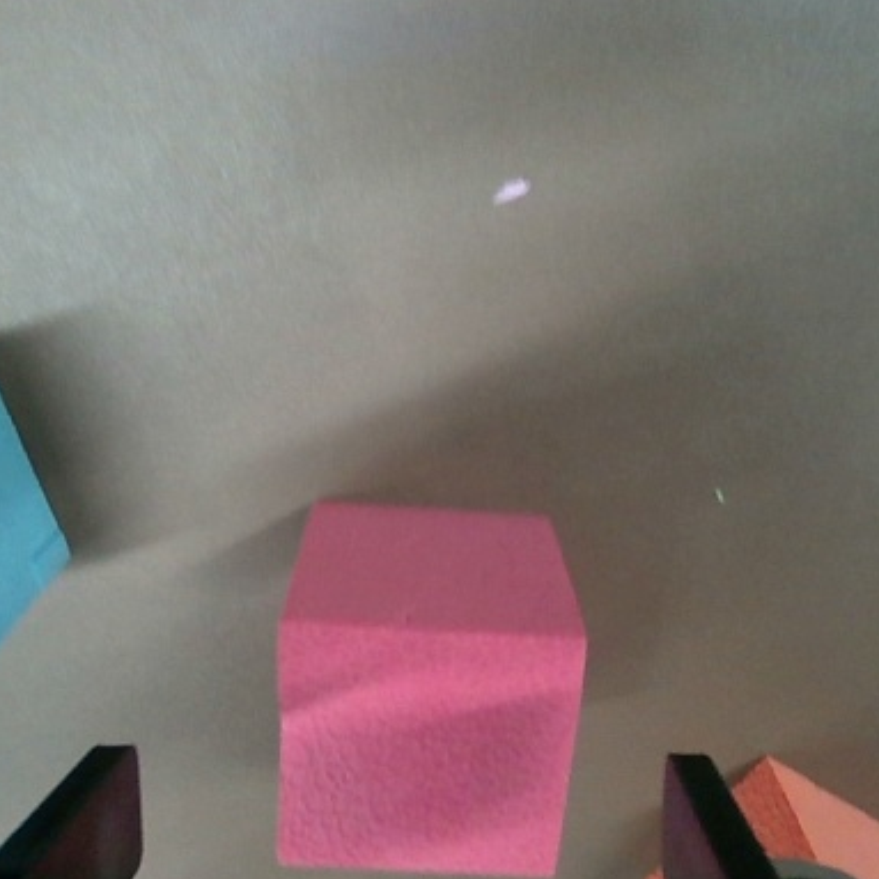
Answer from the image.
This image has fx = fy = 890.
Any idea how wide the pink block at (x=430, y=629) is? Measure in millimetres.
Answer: It's about 58 millimetres across.
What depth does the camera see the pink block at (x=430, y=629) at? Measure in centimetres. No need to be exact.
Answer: Around 17 centimetres.
